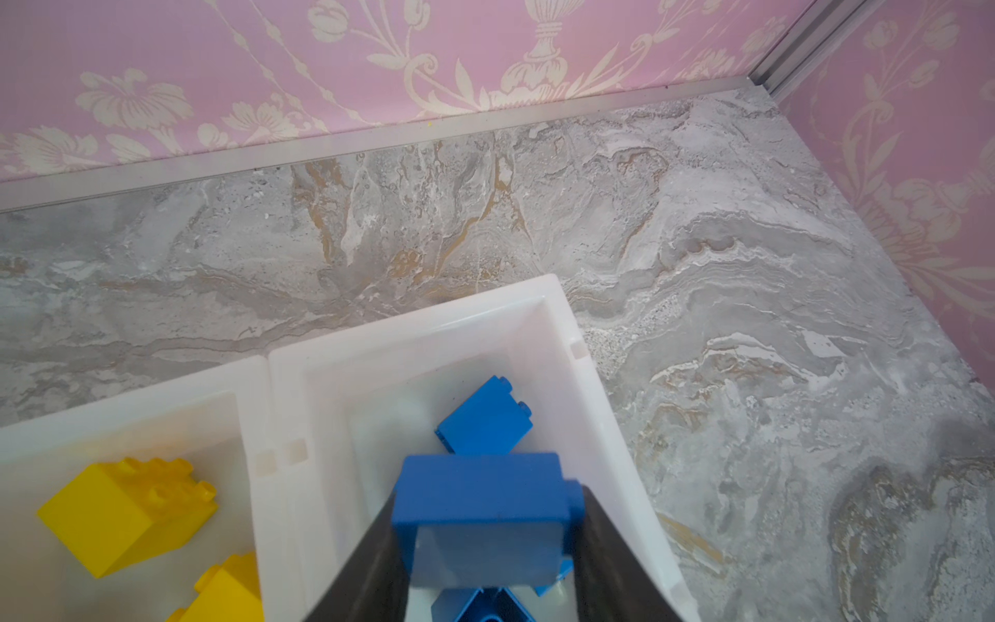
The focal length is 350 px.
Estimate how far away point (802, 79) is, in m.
0.402
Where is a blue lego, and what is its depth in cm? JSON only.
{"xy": [488, 514], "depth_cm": 8.0}
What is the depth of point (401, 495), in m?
0.083
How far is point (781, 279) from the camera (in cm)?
29.3
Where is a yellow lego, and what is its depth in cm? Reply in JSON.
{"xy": [132, 508], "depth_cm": 12.6}
